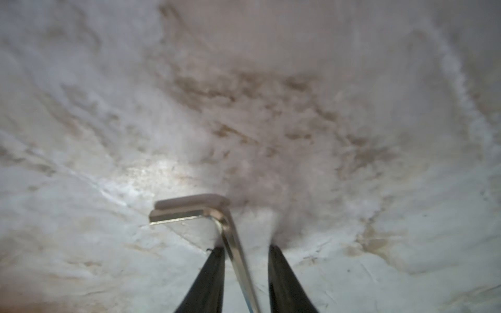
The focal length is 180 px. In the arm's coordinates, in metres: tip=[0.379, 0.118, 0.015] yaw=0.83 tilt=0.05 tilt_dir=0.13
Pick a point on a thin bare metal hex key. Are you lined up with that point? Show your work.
Thin bare metal hex key: pixel (227, 231)
Where the gripper would land: (248, 253)
Offset right in the image: about -0.010 m
Offset up in the image: about 0.020 m
Image right, in the arm's axes = (cos(yaw), sin(yaw)) = (cos(0.83), sin(0.83)) = (0.675, 0.738)
Image up, in the arm's axes = (-sin(yaw), cos(yaw)) = (-0.738, 0.675)
Move = offset right * image right + offset up * image up = -0.010 * (0.675, 0.738) + 0.020 * (-0.738, 0.675) = (-0.022, 0.006) m
Goal = tip + move = (0.379, 0.118) + (-0.022, 0.006) = (0.357, 0.124) m
Length of the move = sqrt((-0.022)^2 + 0.006^2) = 0.023 m
Lined up (within 0.02 m)? 0.023 >= 0.02, so no
